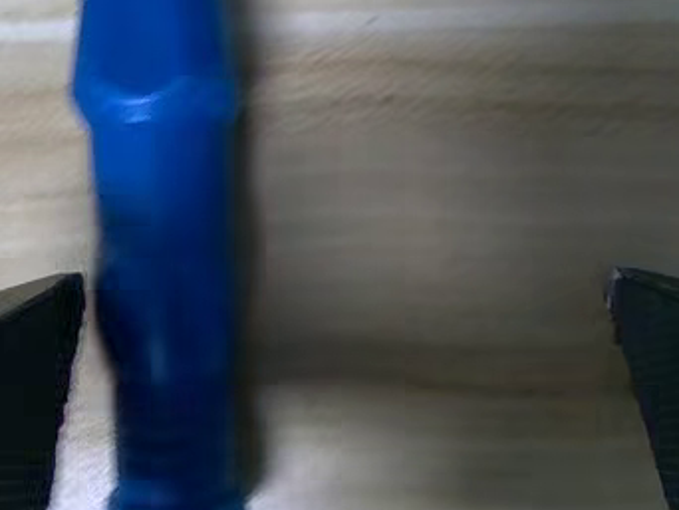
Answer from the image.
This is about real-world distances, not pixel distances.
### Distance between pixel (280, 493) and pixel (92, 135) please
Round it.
5 cm

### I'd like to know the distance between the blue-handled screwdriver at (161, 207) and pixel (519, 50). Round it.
5 cm

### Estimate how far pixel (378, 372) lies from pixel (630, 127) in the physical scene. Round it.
5 cm

